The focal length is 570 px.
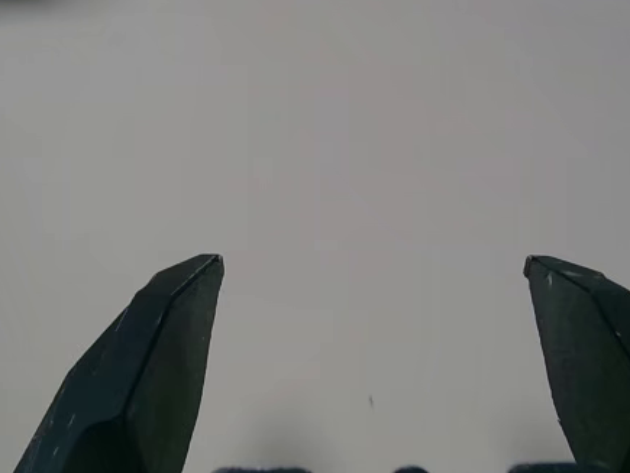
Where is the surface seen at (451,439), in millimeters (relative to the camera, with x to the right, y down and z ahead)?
(41, 60, 169)

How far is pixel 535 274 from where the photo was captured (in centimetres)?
12.3

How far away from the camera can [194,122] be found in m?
0.272

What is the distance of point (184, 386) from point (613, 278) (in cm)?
18.6

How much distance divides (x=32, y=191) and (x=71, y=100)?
0.228ft

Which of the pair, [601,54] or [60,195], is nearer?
[60,195]

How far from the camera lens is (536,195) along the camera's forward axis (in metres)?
0.257

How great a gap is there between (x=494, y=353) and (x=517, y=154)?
0.411 ft

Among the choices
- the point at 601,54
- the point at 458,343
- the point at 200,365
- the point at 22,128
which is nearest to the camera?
the point at 200,365

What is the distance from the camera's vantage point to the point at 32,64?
300 mm

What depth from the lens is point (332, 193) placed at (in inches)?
9.59

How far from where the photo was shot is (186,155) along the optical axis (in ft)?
0.833

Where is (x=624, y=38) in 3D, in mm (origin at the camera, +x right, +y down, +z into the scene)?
(222, -142, 404)

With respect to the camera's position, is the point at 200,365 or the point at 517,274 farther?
the point at 517,274

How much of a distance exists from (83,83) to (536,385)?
0.827 ft

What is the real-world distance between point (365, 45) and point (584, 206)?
16.5 centimetres

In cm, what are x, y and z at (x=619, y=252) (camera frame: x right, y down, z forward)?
(12.7, 0.7, 23.6)

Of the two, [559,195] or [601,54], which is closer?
[559,195]

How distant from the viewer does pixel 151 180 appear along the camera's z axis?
0.787 feet

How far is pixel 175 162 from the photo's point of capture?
0.250 metres

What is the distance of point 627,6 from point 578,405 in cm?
46.2

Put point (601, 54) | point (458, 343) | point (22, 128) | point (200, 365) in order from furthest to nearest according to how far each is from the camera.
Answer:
point (601, 54) > point (22, 128) > point (458, 343) > point (200, 365)

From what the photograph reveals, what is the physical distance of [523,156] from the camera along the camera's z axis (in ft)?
0.915
